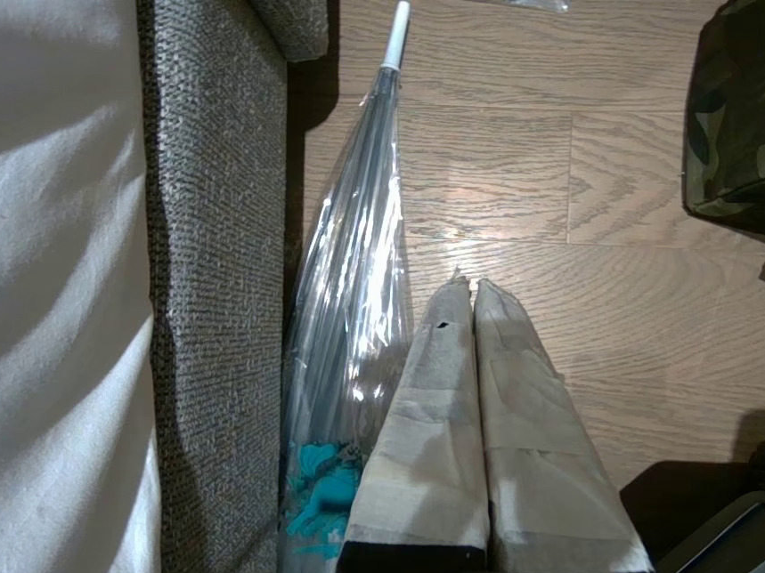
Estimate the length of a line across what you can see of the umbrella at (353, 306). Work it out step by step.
Actual size ≈ 11.0 cm
Edge pixels: (296, 294), (410, 318)
Size in the image = √((410 - 296)² + (318 - 294)²) = 116 px
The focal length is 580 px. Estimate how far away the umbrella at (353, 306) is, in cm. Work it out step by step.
Distance from the camera = focal length · actual size / size in the image = 580 · 11.0 / 116 = 55.0 cm
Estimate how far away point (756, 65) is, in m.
0.471
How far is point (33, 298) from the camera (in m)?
0.183
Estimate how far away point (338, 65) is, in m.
0.587
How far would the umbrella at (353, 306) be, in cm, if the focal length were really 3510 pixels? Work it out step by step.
Distance from the camera = focal length · actual size / size in the image = 3510 · 11.0 / 116 = 332.8 cm
